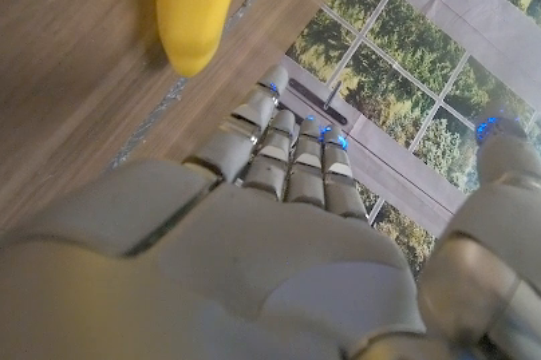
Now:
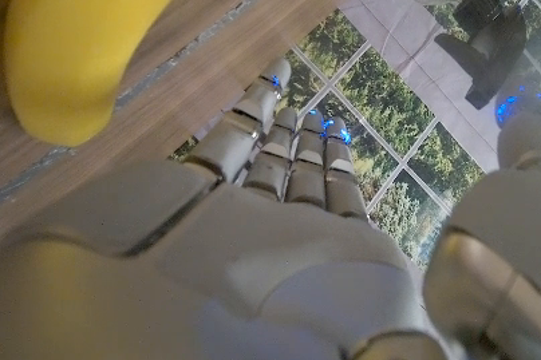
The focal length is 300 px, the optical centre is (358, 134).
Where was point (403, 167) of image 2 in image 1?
[440, 105]
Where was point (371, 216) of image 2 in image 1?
[415, 153]
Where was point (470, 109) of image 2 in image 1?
[500, 37]
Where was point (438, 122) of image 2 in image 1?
[470, 56]
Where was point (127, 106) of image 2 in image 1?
hidden
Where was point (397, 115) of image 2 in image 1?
[428, 55]
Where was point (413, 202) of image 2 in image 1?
[453, 136]
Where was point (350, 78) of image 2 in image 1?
[378, 27]
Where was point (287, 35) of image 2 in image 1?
out of view
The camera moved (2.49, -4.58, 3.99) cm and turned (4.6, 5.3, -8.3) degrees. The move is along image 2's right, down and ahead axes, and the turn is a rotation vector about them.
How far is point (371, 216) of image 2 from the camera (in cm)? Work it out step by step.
Same point in image 1: (415, 153)
Lens distortion: small, but non-square pixels can throw off triangulation
Depth ≈ 55.7 cm
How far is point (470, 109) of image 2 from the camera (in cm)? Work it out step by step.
Same point in image 1: (500, 37)
Lens distortion: small, but non-square pixels can throw off triangulation
Depth ≈ 64.2 cm
